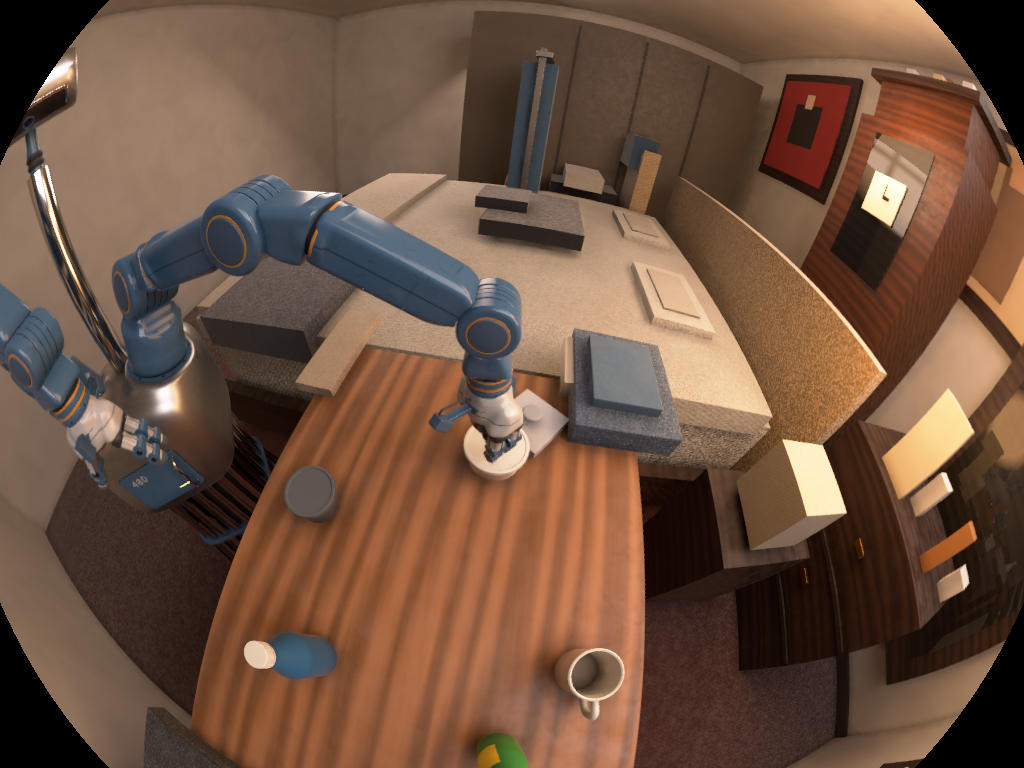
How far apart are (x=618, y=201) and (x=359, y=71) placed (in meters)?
3.535

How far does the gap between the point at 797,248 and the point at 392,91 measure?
14.624 ft

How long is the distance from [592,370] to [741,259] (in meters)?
1.325

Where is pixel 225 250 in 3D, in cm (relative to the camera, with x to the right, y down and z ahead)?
(-30.1, -14.0, 24.2)

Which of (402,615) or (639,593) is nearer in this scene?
(402,615)

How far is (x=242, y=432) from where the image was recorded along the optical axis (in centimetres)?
73.4

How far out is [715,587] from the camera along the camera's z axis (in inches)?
34.16

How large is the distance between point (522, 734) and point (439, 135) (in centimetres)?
459.2

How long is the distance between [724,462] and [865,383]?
677mm

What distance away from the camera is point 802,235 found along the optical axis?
166.3 cm

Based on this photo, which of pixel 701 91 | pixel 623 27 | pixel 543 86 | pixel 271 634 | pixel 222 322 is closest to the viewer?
pixel 271 634

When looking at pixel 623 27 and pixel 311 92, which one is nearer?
pixel 623 27

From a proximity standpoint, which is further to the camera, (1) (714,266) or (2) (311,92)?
(2) (311,92)

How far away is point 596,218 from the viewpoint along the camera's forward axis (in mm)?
1982

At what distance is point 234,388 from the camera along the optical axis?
114.8 centimetres

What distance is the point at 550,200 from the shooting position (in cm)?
173.4

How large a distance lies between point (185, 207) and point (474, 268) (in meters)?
2.711

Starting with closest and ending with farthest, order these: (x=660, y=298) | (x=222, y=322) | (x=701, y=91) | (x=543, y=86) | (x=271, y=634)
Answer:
(x=271, y=634) → (x=222, y=322) → (x=660, y=298) → (x=543, y=86) → (x=701, y=91)

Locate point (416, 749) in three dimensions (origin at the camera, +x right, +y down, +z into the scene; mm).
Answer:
(-132, 504, 248)

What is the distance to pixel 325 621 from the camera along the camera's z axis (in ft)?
1.184

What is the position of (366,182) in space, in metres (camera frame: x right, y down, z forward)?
(-1.951, -2.702, 3.647)

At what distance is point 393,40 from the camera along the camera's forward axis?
7.313ft

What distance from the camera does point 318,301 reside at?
93.7 cm
